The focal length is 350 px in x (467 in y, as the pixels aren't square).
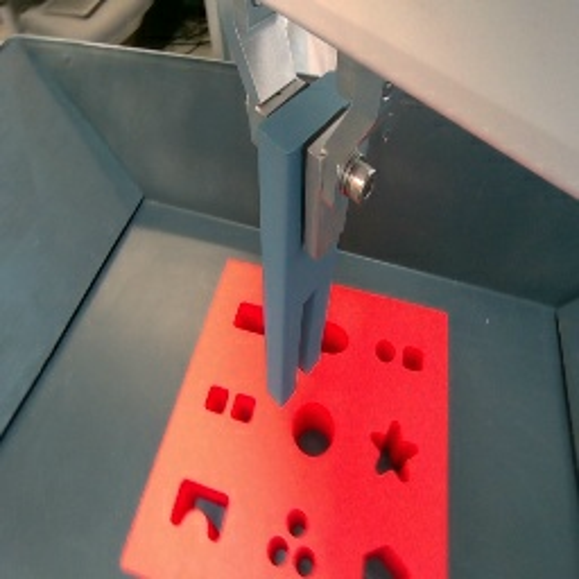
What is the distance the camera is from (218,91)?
1.306ft

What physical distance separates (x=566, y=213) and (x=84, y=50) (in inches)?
21.64

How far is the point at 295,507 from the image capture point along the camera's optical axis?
10.62 inches

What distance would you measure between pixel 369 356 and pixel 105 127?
40.3 centimetres

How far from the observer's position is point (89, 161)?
458mm

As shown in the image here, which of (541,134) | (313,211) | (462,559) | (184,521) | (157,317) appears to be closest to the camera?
(541,134)

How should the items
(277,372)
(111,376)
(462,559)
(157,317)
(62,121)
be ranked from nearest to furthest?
(277,372), (462,559), (111,376), (157,317), (62,121)

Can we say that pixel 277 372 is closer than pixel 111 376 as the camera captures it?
Yes

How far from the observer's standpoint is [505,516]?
0.30 meters

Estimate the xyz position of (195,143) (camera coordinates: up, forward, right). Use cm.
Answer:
(13.6, 43.8, -10.9)

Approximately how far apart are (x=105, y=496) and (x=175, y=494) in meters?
0.10

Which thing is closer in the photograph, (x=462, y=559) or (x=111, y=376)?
(x=462, y=559)

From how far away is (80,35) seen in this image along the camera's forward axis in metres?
1.22

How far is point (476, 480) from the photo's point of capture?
12.54 inches

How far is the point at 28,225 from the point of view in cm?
39.8

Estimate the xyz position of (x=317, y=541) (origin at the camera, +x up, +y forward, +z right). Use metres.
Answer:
(-0.140, 0.258, 0.026)

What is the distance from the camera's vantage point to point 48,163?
0.42 metres

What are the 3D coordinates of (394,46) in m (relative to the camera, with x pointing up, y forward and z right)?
(0.038, 0.074, 0.023)

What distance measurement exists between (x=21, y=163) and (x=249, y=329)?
301 mm

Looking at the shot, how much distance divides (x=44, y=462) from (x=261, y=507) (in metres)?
0.23

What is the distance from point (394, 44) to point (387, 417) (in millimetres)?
263

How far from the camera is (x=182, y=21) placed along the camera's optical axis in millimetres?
1974
